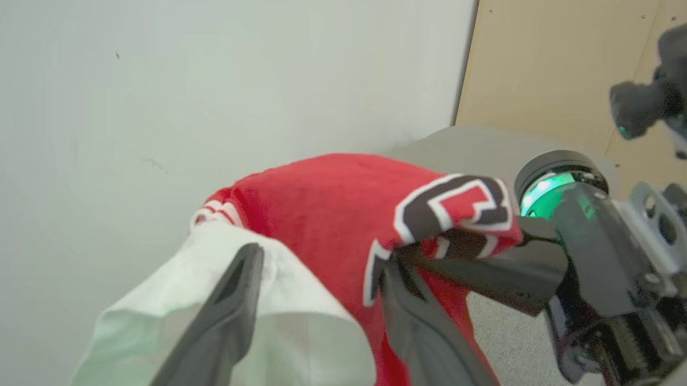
Question: Compute the depth of pixel (400, 116) in camera coordinates. [metres]
Answer: about 1.25 metres

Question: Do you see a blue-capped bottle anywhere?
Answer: no

Question: Locate a tan panel with one point.
Answer: (570, 35)

